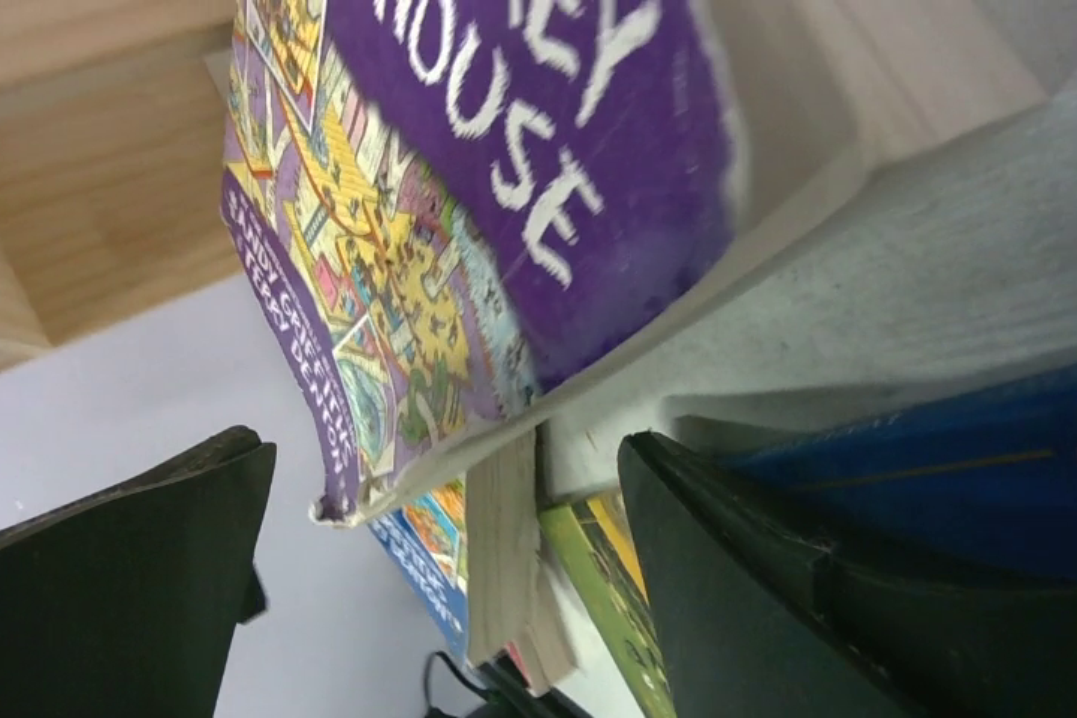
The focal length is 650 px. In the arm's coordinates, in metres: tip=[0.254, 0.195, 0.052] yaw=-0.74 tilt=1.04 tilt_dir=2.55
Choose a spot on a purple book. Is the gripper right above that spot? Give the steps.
Purple book: at (482, 153)
Going straight down, the gripper lands at: (444, 437)
Offset right in the image ≈ -0.004 m
Offset up in the image ≈ 0.073 m
Image right, in the arm's axes = (cos(yaw), sin(yaw)) = (cos(-0.74), sin(-0.74)) = (0.738, -0.674)
Image up, in the arm's axes = (-sin(yaw), cos(yaw)) = (0.674, 0.738)
Move = offset right × image right + offset up × image up = -0.004 × (0.738, -0.674) + 0.073 × (0.674, 0.738) = (0.046, 0.057) m
Target = tip + move = (0.254, 0.195) + (0.046, 0.057) = (0.300, 0.252) m
Length of the move = √(0.046² + 0.057²) = 0.073 m
Lined up (within 0.02 m)? 0.073 ≥ 0.02, so no
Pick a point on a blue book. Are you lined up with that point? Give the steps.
Blue book: at (962, 471)
Going straight down, the gripper lands at: (444, 437)
Offset right in the image ≈ 0.063 m
Offset up in the image ≈ 0.055 m, after correcting for the viewing angle (in raw pixels, the point is below the landing spot)
Image right, in the arm's axes = (cos(yaw), sin(yaw)) = (cos(-0.74), sin(-0.74)) = (0.738, -0.674)
Image up, in the arm's axes = (-sin(yaw), cos(yaw)) = (0.674, 0.738)
Move = offset right × image right + offset up × image up = 0.063 × (0.738, -0.674) + 0.055 × (0.674, 0.738) = (0.084, -0.002) m
Target = tip + move = (0.254, 0.195) + (0.084, -0.002) = (0.338, 0.193) m
Length of the move = √(0.084² + (-0.002)²) = 0.084 m
Lined up (within 0.02 m)? 0.084 ≥ 0.02, so no
